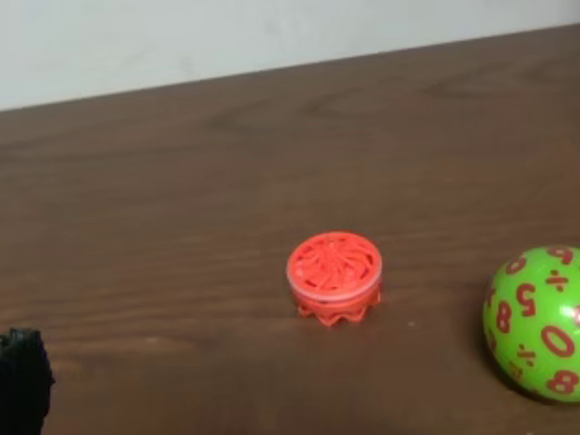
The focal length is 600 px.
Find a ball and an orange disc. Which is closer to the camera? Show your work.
Ball: at (564, 313), depth ≈ 23.5 cm
Orange disc: at (332, 267), depth ≈ 32.3 cm
Compare the depths: 23.5 < 32.3
Closer to the camera: ball
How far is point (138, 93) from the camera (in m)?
0.597
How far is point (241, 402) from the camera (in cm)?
28.4
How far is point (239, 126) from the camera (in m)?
0.515
